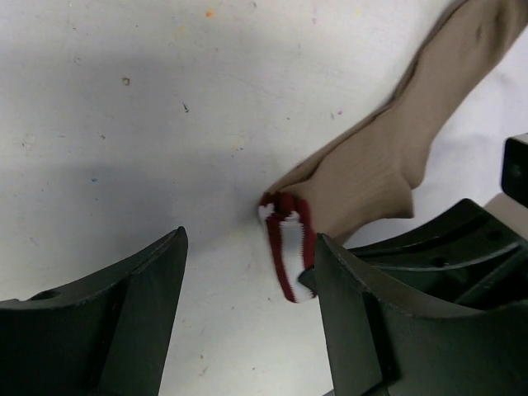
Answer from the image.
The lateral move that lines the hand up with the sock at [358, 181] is 7.3 centimetres to the right.
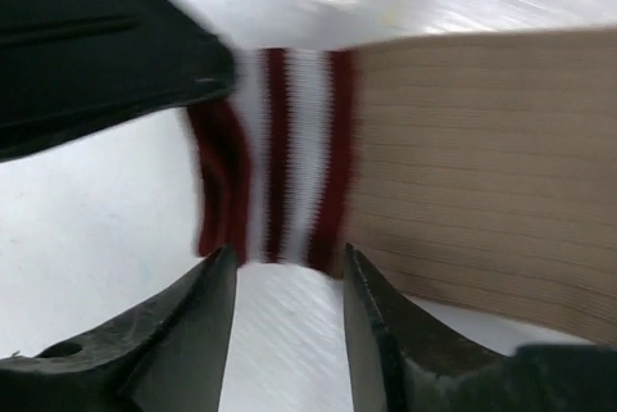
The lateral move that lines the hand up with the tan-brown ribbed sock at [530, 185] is 6.8 centimetres to the right.
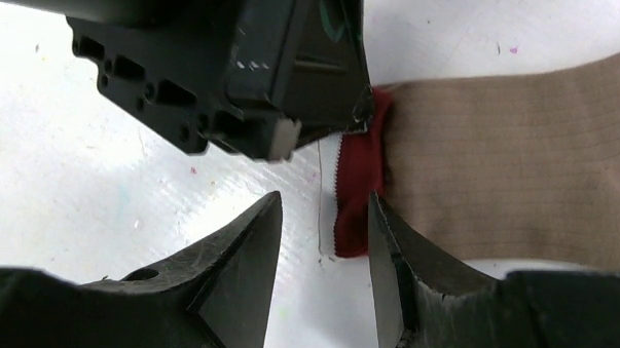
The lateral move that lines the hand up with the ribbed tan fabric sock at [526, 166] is 8.9 centimetres to the right.
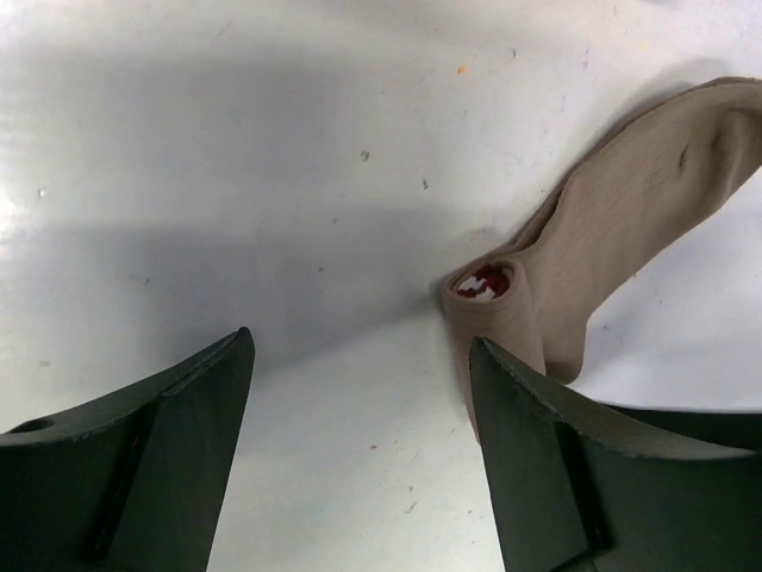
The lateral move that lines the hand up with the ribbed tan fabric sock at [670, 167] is 14.0 centimetres to the right.
